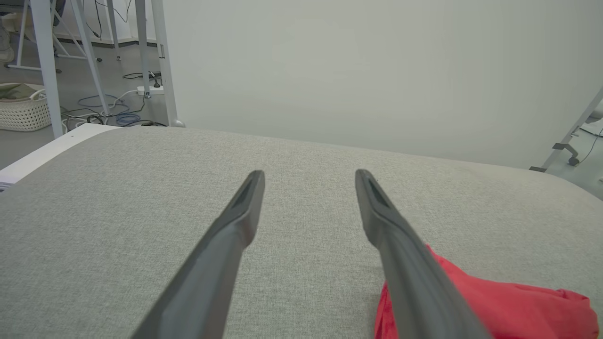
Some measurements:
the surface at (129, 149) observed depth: 0.357 m
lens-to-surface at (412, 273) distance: 0.062 m
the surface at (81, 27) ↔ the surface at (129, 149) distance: 1.139 m
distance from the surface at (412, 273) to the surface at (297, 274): 0.175 m
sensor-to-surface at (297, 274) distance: 0.216 m
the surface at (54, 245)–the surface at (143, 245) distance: 0.083 m
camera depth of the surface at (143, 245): 0.218 m
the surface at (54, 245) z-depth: 0.206 m
